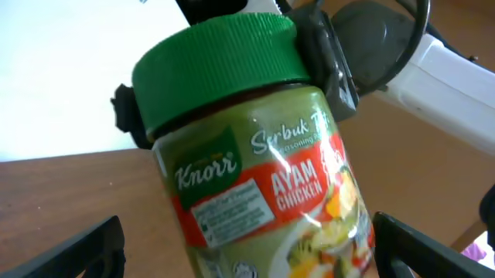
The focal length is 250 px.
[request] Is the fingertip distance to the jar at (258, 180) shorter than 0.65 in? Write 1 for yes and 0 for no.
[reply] 0
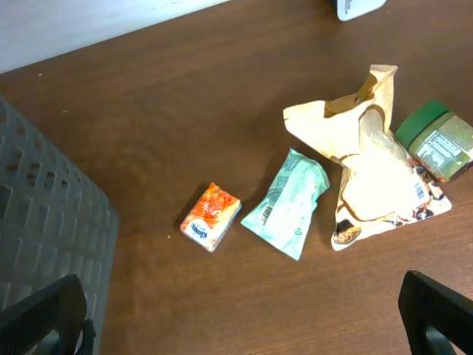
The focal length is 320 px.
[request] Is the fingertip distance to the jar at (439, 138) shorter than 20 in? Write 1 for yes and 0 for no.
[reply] 1
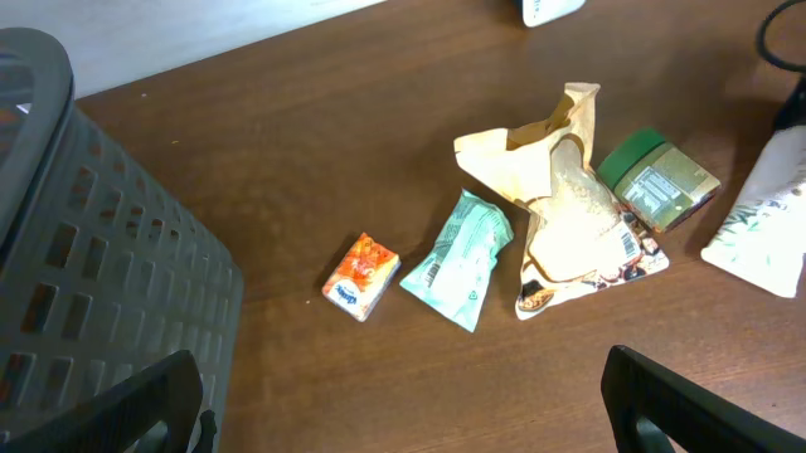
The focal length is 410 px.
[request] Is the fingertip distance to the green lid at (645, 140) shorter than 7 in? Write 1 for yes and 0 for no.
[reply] 0
